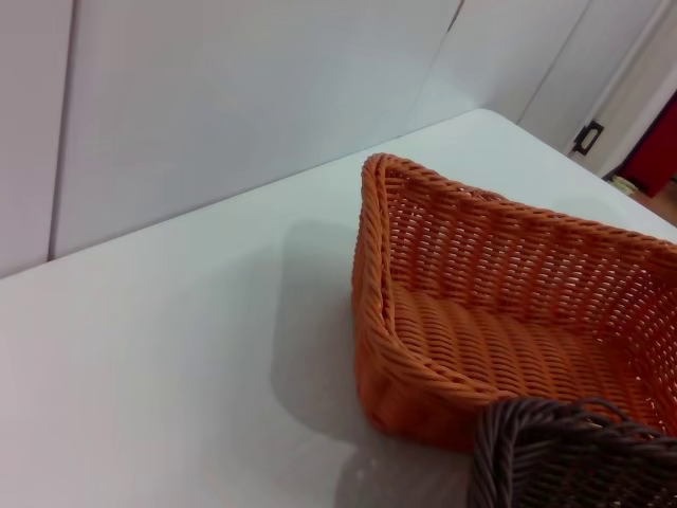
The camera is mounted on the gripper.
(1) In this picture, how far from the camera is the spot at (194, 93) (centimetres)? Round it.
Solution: 39 centimetres
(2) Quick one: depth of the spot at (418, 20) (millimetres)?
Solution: 545 millimetres
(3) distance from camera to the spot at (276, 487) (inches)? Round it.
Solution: 13 inches
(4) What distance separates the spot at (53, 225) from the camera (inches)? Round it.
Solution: 15 inches
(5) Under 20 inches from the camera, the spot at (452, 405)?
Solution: Yes
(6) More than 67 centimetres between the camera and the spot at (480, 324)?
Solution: No
